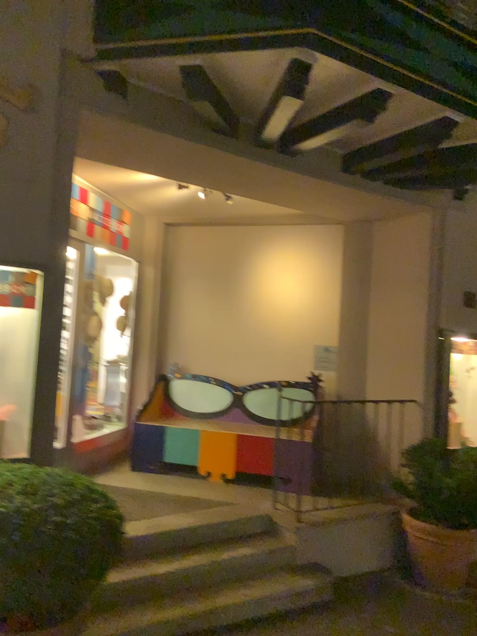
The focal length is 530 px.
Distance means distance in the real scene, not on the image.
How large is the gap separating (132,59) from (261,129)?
0.87 m

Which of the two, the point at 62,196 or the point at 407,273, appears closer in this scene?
the point at 62,196

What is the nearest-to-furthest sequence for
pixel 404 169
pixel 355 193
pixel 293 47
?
pixel 293 47
pixel 404 169
pixel 355 193

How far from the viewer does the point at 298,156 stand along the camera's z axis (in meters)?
3.56

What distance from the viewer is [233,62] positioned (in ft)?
8.89

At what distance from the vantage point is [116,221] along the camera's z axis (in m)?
4.96

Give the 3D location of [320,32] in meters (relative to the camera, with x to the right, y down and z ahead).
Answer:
(0.41, -1.37, 2.59)

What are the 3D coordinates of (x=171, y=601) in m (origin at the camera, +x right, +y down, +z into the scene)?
(-0.38, 1.66, 3.03)

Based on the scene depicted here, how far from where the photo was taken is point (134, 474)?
15.4 ft

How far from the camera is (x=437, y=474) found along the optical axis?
3.75 metres

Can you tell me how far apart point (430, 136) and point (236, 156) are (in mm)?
1220

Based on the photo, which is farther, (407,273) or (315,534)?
(407,273)

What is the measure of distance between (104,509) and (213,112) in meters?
2.27

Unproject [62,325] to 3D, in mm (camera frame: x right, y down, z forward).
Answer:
(-920, 75, 2775)

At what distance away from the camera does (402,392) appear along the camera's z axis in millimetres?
4617

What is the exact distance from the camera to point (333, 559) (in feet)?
12.6

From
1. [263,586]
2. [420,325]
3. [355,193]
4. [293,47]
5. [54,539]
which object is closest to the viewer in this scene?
[54,539]

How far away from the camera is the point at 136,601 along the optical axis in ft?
9.80

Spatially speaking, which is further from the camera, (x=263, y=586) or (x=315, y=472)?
(x=315, y=472)

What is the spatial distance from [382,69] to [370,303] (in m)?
2.55

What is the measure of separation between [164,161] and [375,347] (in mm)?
2559

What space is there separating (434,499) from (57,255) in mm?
2919

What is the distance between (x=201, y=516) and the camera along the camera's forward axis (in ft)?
12.2
